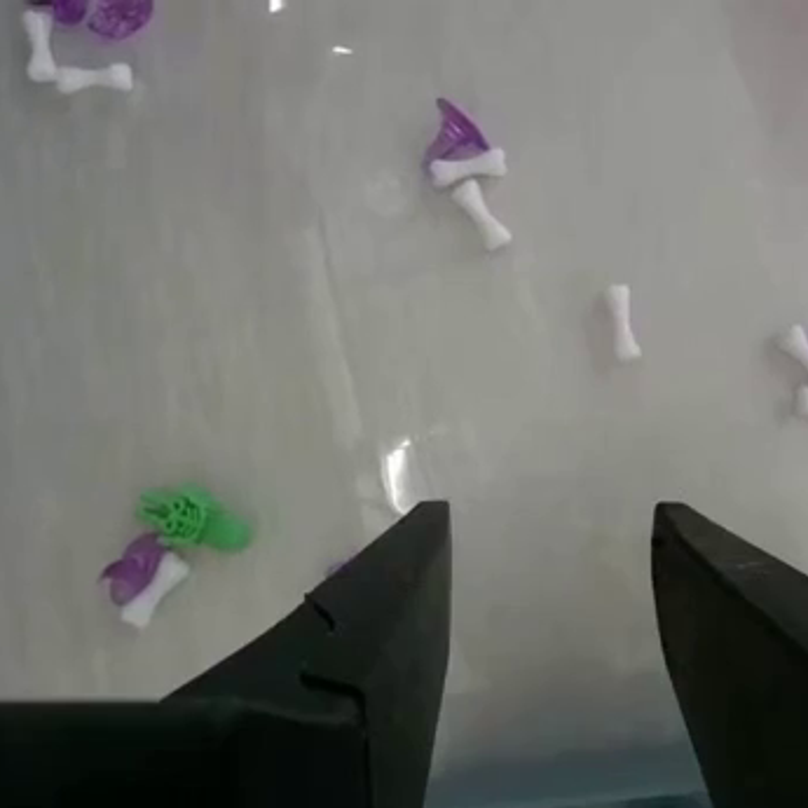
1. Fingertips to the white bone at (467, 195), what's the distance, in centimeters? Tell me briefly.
17.1 cm.
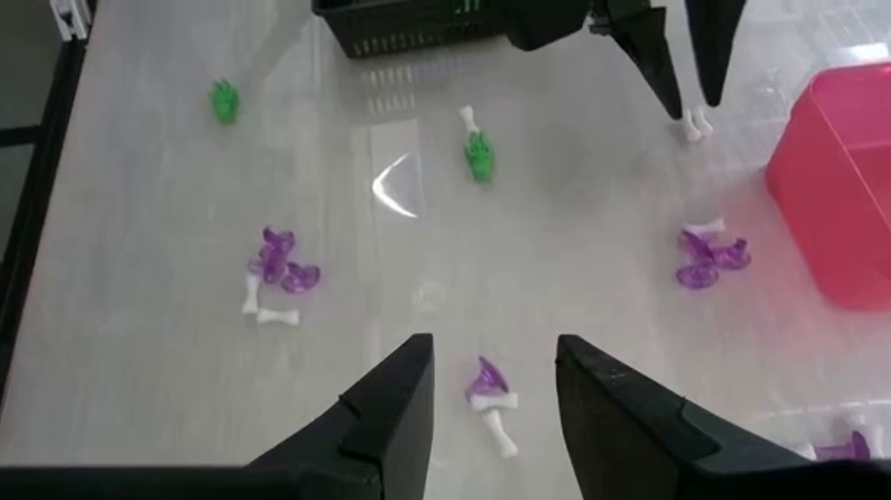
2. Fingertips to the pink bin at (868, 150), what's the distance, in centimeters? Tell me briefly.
35.3 cm.
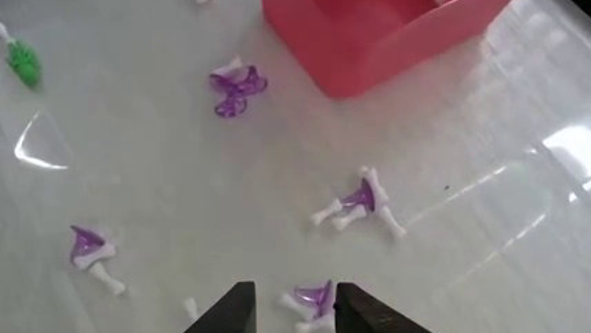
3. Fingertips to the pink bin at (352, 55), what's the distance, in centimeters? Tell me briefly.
21.9 cm.
